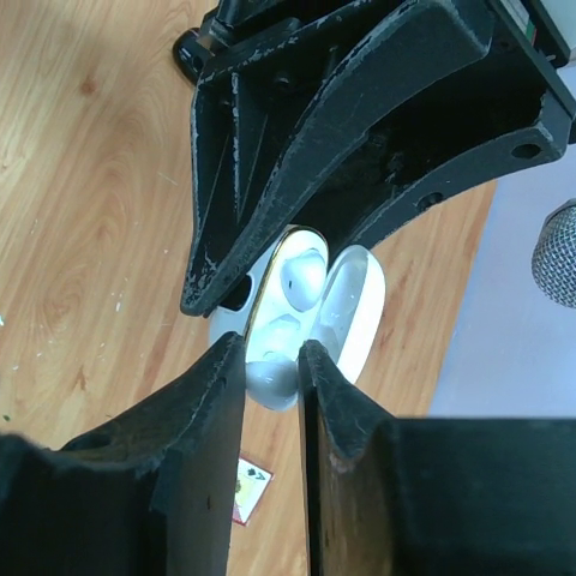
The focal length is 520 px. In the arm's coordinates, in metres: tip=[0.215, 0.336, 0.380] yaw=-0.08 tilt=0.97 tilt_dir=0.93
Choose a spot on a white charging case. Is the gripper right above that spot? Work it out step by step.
White charging case: at (312, 300)
Spot straight below the gripper: (24, 273)
Error right in the image: about 0.016 m
Error up in the image: about 0.012 m (measured parallel to the ground, though from here the point appears below the landing spot)
Image right, in the arm's axes = (cos(yaw), sin(yaw)) = (cos(-0.08), sin(-0.08)) = (0.997, -0.080)
Image up, in the arm's axes = (-sin(yaw), cos(yaw)) = (0.080, 0.997)
Move = error right * image right + error up * image up = 0.016 * (0.997, -0.080) + 0.012 * (0.080, 0.997) = (0.017, 0.011) m
New position = tip + move = (0.215, 0.336) + (0.017, 0.011) = (0.232, 0.347) m
Distance to move = sqrt(0.017^2 + 0.011^2) = 0.02025 m
Lined up (within 0.02 m)? 0.02025 >= 0.02, so no
